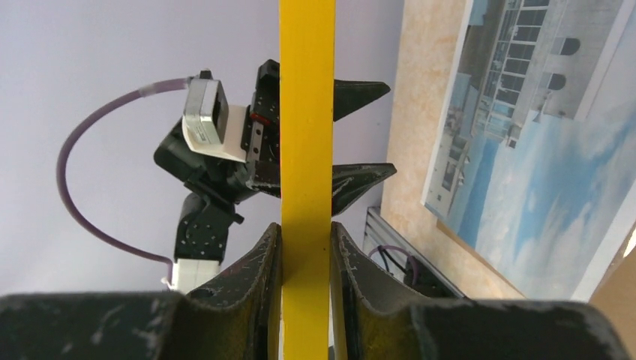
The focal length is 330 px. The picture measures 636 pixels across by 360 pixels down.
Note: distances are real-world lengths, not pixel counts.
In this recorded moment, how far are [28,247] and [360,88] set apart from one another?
2.431ft

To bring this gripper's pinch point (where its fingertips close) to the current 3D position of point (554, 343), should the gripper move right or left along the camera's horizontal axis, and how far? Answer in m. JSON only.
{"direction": "right", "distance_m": 0.027}

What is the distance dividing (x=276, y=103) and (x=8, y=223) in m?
0.659

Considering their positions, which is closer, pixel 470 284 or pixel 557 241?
pixel 557 241

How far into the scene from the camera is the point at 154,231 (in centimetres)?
70.6

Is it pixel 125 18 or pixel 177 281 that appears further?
pixel 125 18

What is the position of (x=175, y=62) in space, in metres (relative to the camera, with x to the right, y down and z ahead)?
(-0.270, -0.227, 0.611)

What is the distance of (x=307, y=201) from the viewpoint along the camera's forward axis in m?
0.120

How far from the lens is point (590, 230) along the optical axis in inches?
12.47

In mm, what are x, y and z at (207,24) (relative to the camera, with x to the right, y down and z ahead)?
(-208, -296, 604)

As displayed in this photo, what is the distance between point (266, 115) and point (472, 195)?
1.076ft

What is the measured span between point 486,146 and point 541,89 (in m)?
0.100

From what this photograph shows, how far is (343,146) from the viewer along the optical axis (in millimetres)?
756

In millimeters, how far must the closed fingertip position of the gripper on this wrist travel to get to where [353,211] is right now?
687

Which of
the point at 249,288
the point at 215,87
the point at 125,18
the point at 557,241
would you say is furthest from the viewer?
the point at 125,18

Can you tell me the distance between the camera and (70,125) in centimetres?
59.7

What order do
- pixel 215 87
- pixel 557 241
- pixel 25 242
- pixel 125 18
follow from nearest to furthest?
1. pixel 215 87
2. pixel 557 241
3. pixel 125 18
4. pixel 25 242

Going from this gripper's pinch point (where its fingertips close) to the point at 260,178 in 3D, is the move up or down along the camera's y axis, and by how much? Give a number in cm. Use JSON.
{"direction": "up", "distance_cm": 2.4}

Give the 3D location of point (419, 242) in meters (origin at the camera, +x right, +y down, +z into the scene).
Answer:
(0.192, 0.115, 0.615)

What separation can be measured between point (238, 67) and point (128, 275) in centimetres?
52.0

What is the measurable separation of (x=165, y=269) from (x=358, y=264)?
757 mm

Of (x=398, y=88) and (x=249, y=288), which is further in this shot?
(x=398, y=88)

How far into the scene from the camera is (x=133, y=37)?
58.0 centimetres

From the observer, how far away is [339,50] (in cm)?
68.4

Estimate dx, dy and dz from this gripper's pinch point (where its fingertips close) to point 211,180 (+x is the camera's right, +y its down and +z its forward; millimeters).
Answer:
(-115, -23, 214)

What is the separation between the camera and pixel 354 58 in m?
0.697

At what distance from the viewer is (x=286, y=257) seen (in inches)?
3.89
